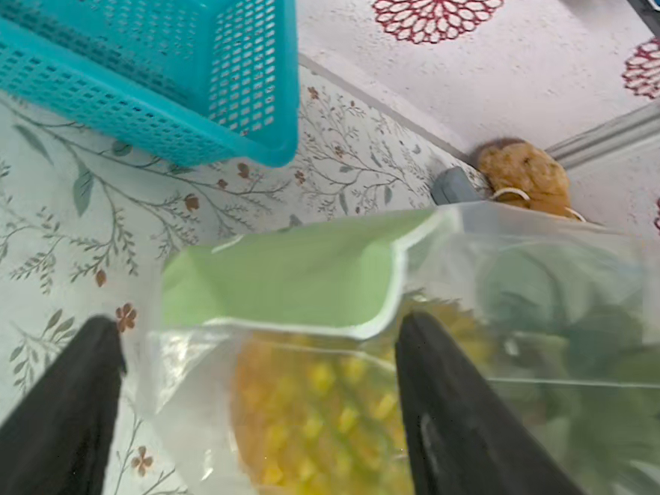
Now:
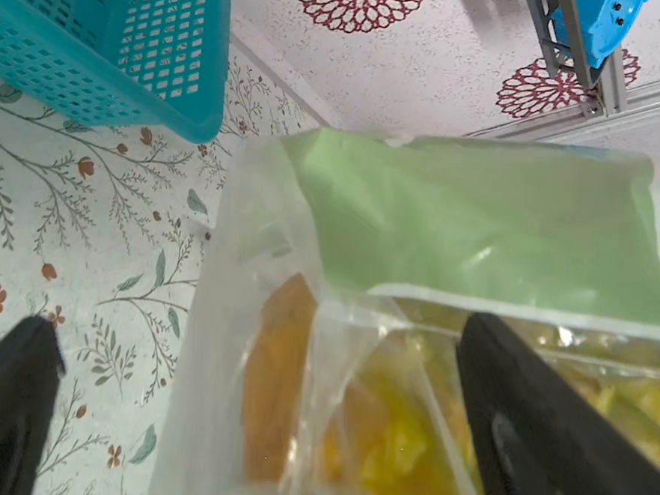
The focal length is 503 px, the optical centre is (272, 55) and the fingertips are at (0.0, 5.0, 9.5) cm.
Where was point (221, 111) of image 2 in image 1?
[300, 138]
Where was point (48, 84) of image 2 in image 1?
[148, 135]
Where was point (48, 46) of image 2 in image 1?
[140, 104]
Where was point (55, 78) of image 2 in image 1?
[152, 129]
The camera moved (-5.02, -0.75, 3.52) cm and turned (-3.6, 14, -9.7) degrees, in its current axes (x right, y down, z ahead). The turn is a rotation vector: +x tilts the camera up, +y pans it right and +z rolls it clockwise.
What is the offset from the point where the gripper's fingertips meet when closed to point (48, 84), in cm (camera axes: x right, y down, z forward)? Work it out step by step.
Match in image 1: (148, 135)
Lens distortion: small
Without the rotation = (148, 135) rotated by (3.6, -14, 9.7) degrees = (-2, 74)
Parallax in x = -2 - 48 = -50 px
Pixels from centre = -2 - 272 = -274 px
Depth = (focal length * move right - pixels from centre * move ahead) / parallax = (503 * (-5.02) - (-274) * 3.52) / (-50) = (-2525.06 - (-964.48)) / (-50) = -1560.58 / (-50) = 31.2 cm
Right of the camera = (x - centre x) * depth / focal length = (48 - 272) * 31.2 / 503 = -13.9 cm
Down from the camera = (y - centre y) * depth / focal length = (84 - 55) * 31.2 / 503 = 1.8 cm
From the fingertips = (right, down, depth) - fingertips = (-13.9, 1.8, 31.2) - (0.0, 5.0, 9.5) = (-13.9, -3.2, 21.7) cm
Would closing now pinch that exact spot? no
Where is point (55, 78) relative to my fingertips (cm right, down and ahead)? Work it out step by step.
Match in image 1: (152, 129)
Lens distortion: small
Without the rotation = (152, 129) rotated by (3.6, -14, 9.7) degrees = (3, 68)
Parallax in x = 3 - 55 = -52 px
Pixels from centre = 3 - 272 = -269 px
Depth = (focal length * move right - pixels from centre * move ahead) / parallax = (503 * (-5.02) - (-269) * 3.52) / (-52) = (-2525.06 - (-946.88)) / (-52) = -1578.18 / (-52) = 30.3 cm
Right of the camera = (x - centre x) * depth / focal length = (55 - 272) * 30.3 / 503 = -13.1 cm
Down from the camera = (y - centre y) * depth / focal length = (78 - 55) * 30.3 / 503 = 1.4 cm
From the fingertips = (right, down, depth) - fingertips = (-13.1, 1.4, 30.3) - (0.0, 5.0, 9.5) = (-13.1, -3.6, 20.8) cm
Would closing now pinch that exact spot? no
